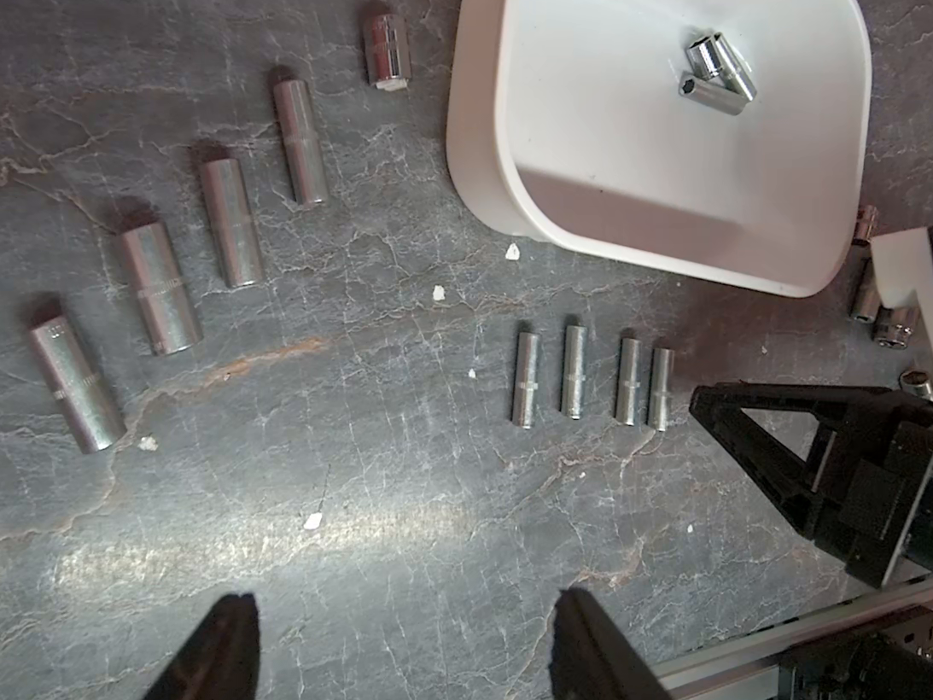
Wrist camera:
Relative to the gripper, how far over to the left or right is the storage box at (485, 139)?
Options: 3.3 centimeters to the left | 3.3 centimeters to the right
Answer: 3.3 centimeters to the right
gripper pushed 30 centimeters where it points... still short of the storage box at (485, 139)?
Options: No | Yes
Answer: No
